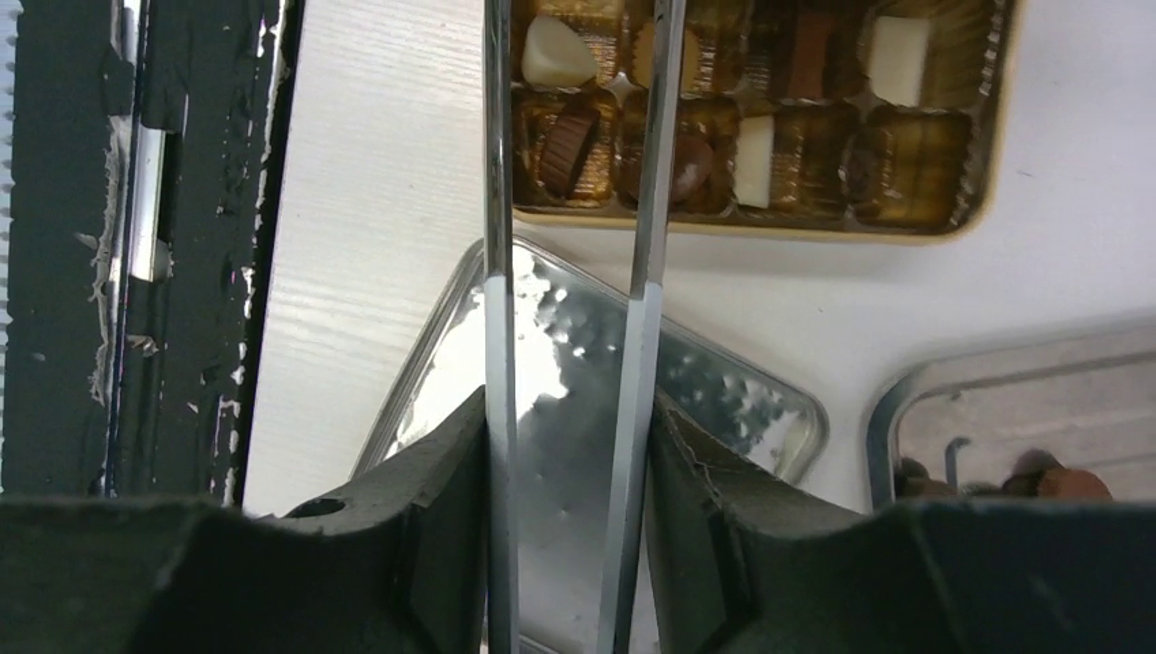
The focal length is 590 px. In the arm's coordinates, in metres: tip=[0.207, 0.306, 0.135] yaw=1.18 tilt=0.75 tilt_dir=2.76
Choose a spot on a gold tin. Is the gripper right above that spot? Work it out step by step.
Gold tin: pixel (924, 149)
Spot straight below the gripper: (573, 329)
Gap right in the picture ≈ 0.132 m
Gap up in the picture ≈ 0.074 m
Picture right, in the arm's axes = (cos(yaw), sin(yaw)) = (cos(1.18), sin(1.18)) = (0.381, 0.925)
Picture up, in the arm's axes = (-sin(yaw), cos(yaw)) = (-0.925, 0.381)
Move = gap right · picture right + gap up · picture up = 0.132 · (0.381, 0.925) + 0.074 · (-0.925, 0.381) = (-0.018, 0.150) m
New position = tip + move = (0.207, 0.306) + (-0.018, 0.150) = (0.189, 0.456) m
Distance to move = √((-0.018)² + 0.150²) = 0.151 m
Lined up (within 0.02 m)? 0.151 ≥ 0.02, so no
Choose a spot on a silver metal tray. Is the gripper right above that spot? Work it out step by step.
Silver metal tray: pixel (1057, 395)
Spot straight below the gripper: (573, 329)
Gap right in the picture ≈ 0.225 m
Gap up in the picture ≈ -0.031 m
Picture right, in the arm's axes = (cos(yaw), sin(yaw)) = (cos(1.18), sin(1.18)) = (0.381, 0.925)
Picture up, in the arm's axes = (-sin(yaw), cos(yaw)) = (-0.925, 0.381)
Move = gap right · picture right + gap up · picture up = 0.225 · (0.381, 0.925) + (-0.031) · (-0.925, 0.381) = (0.114, 0.196) m
New position = tip + move = (0.207, 0.306) + (0.114, 0.196) = (0.321, 0.502) m
Distance to move = √(0.114² + 0.196²) = 0.227 m
Lined up (within 0.02 m)? 0.227 ≥ 0.02, so no
